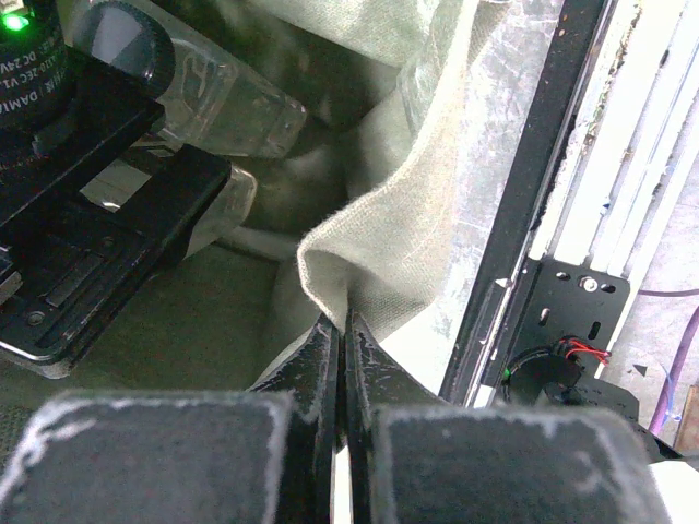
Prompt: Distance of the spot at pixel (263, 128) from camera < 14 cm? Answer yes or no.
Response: no

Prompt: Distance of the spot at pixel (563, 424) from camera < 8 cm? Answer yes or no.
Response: yes

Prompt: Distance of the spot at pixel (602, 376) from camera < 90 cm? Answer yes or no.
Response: yes

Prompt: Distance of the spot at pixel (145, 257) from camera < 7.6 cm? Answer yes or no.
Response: no

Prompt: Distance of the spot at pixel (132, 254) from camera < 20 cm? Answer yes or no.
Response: yes

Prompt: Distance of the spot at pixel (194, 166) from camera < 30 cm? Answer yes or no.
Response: yes

